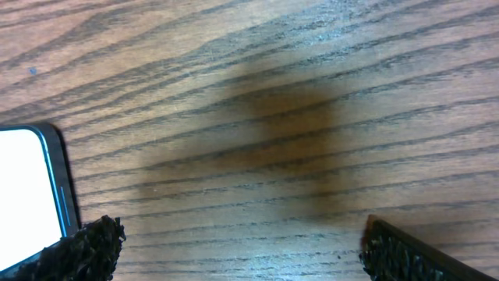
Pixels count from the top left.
Input: So how far away from us is the phone at 35,184 in this picture? No need to be exact.
Output: 4 in
Input: is the phone at 35,184 more right than the gripper fingers
Output: no
